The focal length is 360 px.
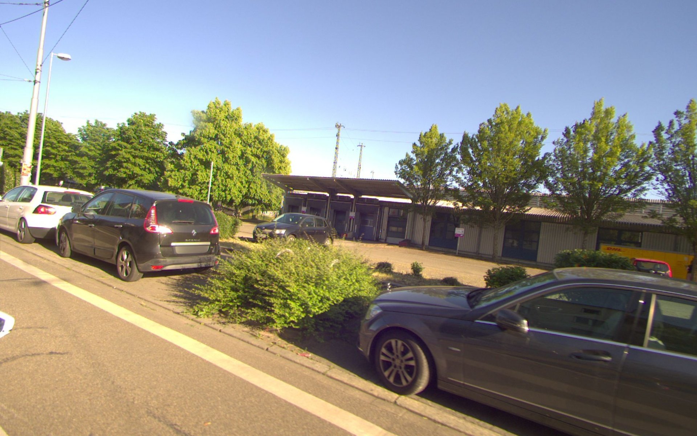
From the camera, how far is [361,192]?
34782 mm

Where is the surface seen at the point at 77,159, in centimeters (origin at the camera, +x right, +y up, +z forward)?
(-3635, 872, 4773)

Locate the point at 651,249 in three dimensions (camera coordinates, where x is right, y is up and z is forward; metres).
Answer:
(18.27, -1.24, 21.68)

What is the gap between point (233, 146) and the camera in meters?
41.5

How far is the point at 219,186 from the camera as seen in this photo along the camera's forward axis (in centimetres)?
4329

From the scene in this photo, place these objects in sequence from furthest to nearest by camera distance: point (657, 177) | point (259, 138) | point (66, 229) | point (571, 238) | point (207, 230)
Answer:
point (259, 138)
point (571, 238)
point (657, 177)
point (66, 229)
point (207, 230)

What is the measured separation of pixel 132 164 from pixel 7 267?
4479 cm

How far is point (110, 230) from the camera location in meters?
6.78

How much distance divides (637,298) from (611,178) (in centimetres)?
2029

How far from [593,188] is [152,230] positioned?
23282 mm

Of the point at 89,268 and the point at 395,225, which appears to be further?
the point at 395,225

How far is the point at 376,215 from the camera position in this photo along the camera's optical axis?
33600 mm

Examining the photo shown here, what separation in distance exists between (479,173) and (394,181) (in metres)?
6.52

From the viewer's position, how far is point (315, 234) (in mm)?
14896

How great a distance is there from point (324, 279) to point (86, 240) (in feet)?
18.8

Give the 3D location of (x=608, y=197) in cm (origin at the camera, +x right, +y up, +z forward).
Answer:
(1456, 166, 2018)

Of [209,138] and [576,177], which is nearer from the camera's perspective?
[576,177]

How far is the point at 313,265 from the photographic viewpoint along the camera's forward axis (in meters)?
5.14

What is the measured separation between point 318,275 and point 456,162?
21.8 metres

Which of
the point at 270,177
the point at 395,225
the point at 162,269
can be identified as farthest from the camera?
the point at 270,177

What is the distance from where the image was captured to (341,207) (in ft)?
116

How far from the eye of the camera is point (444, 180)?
86.5 ft

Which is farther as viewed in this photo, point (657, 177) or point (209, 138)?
point (209, 138)
